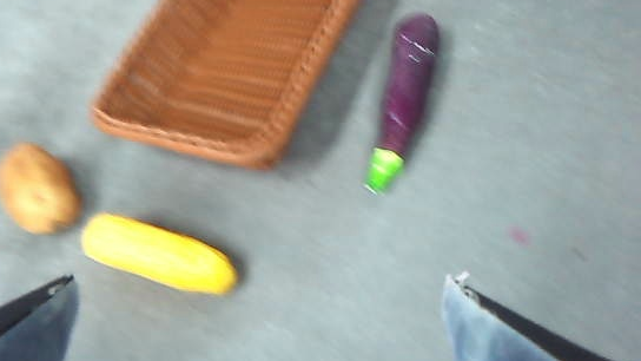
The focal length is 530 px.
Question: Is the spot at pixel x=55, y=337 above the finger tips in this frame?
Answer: no

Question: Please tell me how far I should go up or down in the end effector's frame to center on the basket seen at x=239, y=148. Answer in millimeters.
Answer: down by 44 mm

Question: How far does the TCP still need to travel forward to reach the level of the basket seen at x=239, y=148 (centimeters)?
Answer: 26.6 cm

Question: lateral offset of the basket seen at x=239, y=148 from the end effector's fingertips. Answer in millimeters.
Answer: left by 24 mm

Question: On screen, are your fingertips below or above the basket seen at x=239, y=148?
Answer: below

